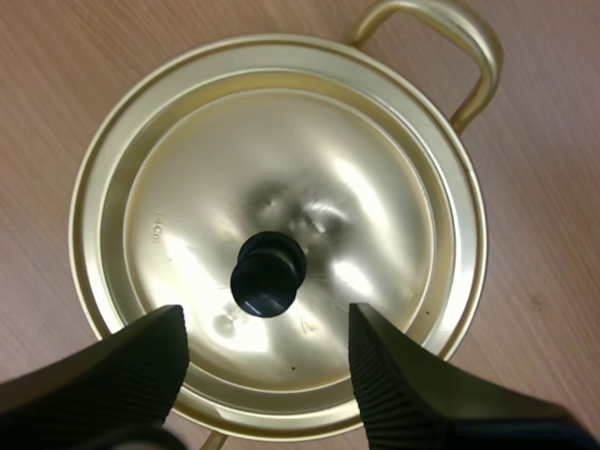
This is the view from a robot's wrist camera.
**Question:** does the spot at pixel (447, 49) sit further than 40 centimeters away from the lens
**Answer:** no

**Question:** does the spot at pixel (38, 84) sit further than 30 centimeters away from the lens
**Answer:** no

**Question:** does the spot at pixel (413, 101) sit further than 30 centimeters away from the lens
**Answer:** no

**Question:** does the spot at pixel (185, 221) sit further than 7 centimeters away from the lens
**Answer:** yes

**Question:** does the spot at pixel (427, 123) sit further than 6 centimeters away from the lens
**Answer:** yes

